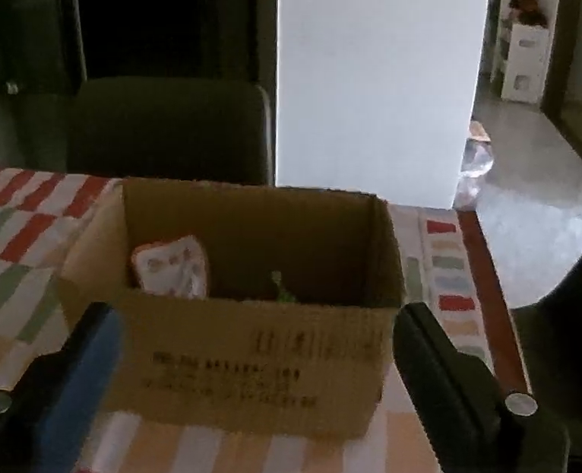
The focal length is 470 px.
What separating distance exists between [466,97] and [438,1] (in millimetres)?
307

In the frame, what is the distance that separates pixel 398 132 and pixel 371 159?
0.405ft

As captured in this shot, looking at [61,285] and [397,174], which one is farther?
[397,174]

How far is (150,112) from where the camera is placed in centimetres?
75.5

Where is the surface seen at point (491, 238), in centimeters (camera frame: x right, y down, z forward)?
(83.6, 2.4, 183.9)

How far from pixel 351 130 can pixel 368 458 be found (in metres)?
1.183

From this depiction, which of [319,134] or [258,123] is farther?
[319,134]

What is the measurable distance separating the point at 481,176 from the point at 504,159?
700 millimetres

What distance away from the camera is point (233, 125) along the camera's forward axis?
0.750 metres

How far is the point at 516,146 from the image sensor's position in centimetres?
257.0

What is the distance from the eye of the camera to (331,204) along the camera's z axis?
1.319 ft

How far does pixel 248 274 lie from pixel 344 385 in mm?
167

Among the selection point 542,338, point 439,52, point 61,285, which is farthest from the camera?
point 439,52

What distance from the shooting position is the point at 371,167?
1484 mm

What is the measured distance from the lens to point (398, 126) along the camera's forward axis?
54.61 inches

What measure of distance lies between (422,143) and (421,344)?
1399 millimetres

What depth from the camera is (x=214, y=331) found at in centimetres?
29.2

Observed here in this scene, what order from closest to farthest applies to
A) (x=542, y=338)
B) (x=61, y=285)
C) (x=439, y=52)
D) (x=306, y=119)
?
(x=61, y=285) < (x=542, y=338) < (x=439, y=52) < (x=306, y=119)

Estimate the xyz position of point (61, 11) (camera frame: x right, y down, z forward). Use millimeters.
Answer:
(-813, -784, 1376)

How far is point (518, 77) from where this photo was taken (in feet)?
10.017

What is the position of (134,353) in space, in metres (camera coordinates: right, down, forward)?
(-0.109, 0.086, 0.315)

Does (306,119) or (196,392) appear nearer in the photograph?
(196,392)

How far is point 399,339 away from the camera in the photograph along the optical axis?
0.115 metres
